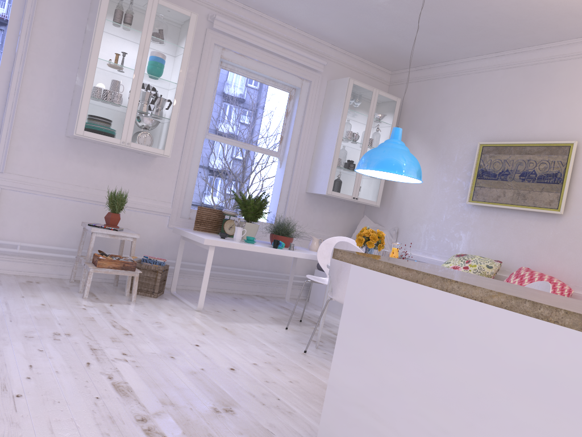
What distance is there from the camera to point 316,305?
565 cm

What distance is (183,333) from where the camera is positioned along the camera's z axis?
3469 millimetres

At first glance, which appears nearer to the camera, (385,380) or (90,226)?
(385,380)

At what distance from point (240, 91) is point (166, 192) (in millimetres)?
1383

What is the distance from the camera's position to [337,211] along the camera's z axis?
6.14m

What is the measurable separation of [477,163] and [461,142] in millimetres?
372

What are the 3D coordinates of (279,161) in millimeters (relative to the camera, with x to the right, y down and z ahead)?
(-127, -648, 5774)

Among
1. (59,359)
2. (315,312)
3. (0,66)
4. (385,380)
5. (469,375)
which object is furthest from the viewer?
(315,312)

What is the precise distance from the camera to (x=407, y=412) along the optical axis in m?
1.72

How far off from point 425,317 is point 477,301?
21 cm

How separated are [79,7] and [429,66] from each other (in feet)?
12.1

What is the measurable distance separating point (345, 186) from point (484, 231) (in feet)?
5.09

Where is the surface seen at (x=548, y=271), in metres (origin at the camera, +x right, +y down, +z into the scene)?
(2.21, 0.45, 4.34)

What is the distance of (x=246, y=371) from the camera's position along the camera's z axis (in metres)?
2.94

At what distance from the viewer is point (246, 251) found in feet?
18.1

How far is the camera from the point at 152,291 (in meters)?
4.49

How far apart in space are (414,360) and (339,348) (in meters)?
0.39

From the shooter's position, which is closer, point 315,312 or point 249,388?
point 249,388

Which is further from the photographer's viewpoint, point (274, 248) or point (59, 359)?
point (274, 248)

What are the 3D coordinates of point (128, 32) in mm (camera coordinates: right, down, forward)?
(-1352, -1547, 4201)

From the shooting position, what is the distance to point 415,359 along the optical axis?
1732 mm

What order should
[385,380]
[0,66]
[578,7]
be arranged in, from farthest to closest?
1. [0,66]
2. [578,7]
3. [385,380]

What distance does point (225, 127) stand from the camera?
5.37m
